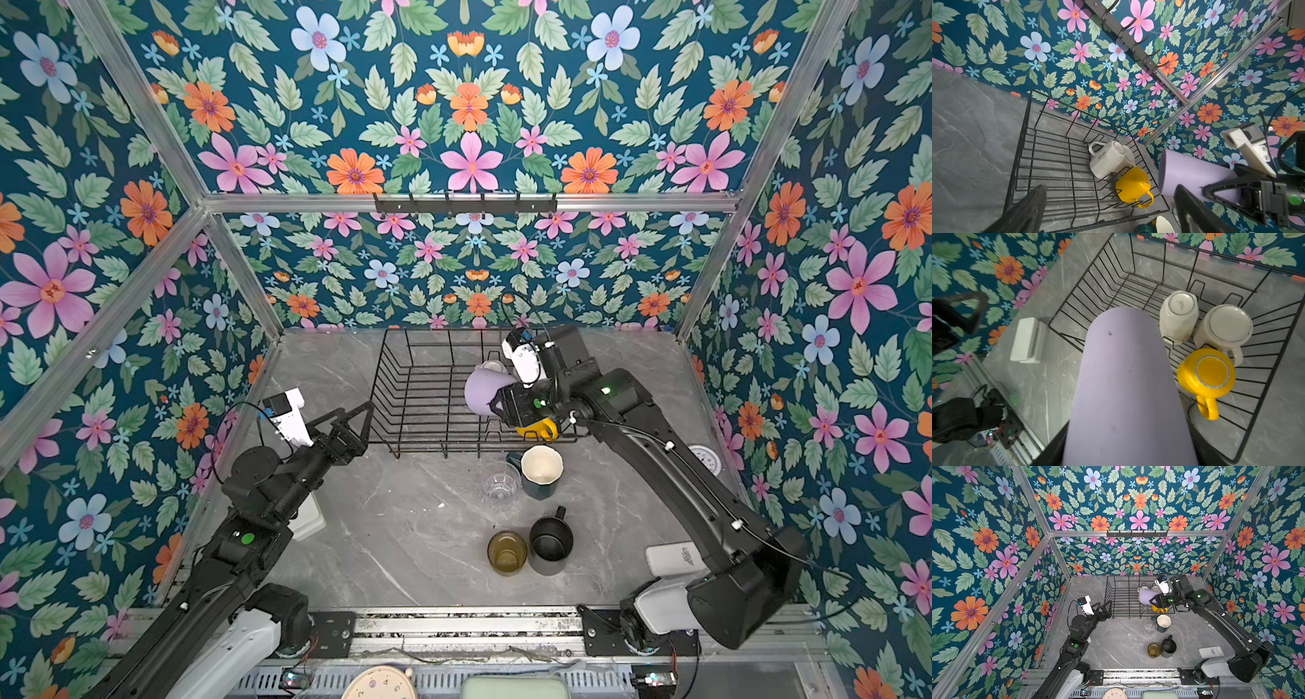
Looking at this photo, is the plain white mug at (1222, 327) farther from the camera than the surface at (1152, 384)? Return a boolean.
True

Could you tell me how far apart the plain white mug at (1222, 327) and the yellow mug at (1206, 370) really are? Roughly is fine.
89 mm.

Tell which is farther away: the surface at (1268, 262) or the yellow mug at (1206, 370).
The surface at (1268, 262).

